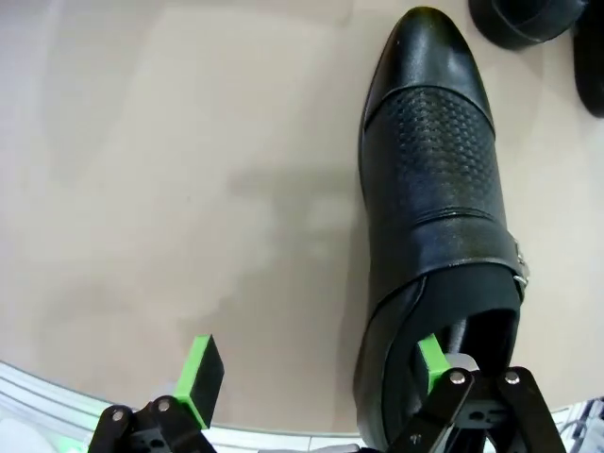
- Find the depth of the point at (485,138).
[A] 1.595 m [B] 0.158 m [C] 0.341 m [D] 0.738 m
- B
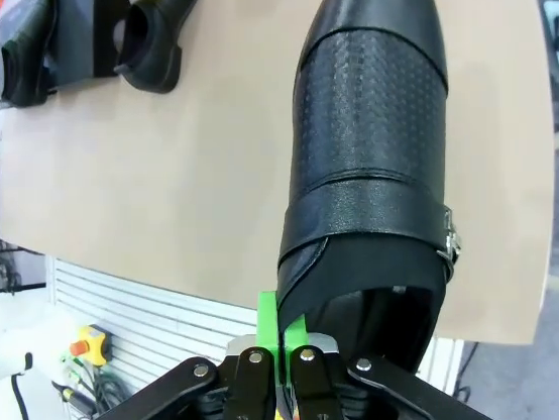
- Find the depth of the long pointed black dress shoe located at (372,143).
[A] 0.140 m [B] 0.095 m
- A
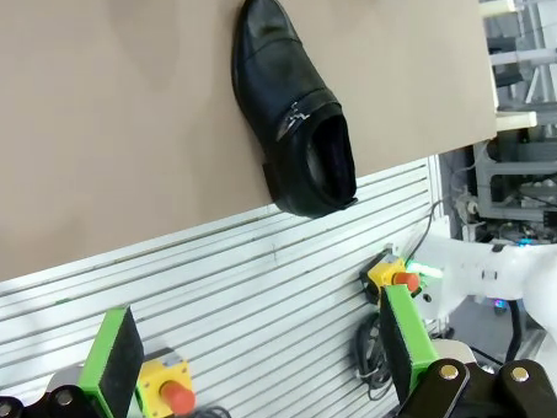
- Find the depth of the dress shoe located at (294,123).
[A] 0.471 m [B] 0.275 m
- A
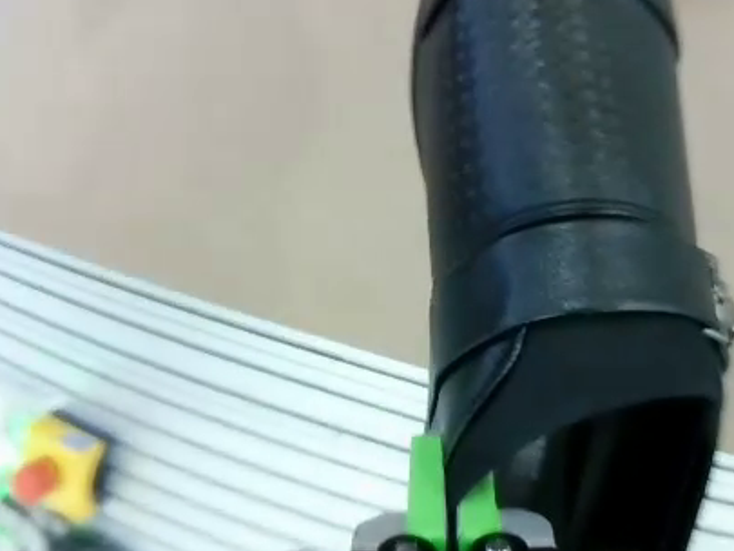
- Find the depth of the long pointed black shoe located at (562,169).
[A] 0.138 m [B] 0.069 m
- A
